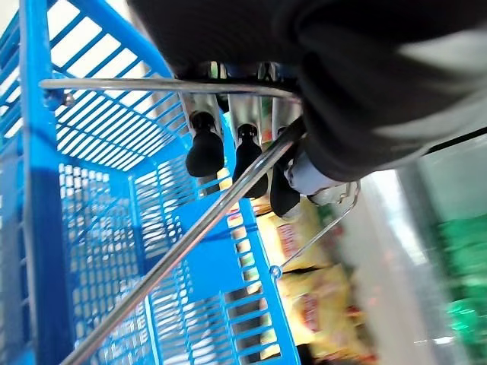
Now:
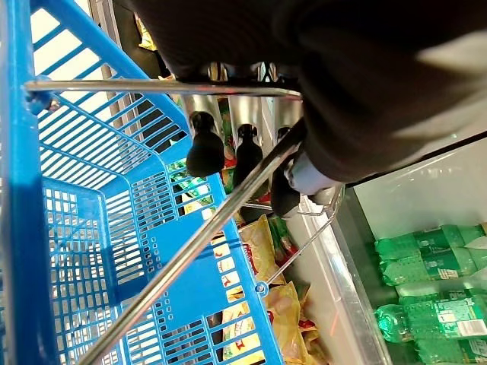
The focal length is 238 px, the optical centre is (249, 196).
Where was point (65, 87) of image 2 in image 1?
moved
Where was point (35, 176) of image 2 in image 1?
moved
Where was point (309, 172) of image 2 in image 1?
on the gripper
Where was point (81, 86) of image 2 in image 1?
moved
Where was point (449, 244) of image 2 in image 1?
out of view
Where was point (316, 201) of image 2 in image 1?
on the gripper
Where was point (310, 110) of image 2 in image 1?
on the gripper
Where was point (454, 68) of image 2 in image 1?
on the gripper
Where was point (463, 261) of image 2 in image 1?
out of view
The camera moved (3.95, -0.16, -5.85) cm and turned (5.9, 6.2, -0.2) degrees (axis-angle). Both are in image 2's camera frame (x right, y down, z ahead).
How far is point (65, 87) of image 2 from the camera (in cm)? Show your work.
In image 1: it moved, so can't triangulate
Depth ≈ 9.6 cm
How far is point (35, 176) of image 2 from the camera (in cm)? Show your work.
In image 1: it moved, so can't triangulate
Depth ≈ 9.2 cm
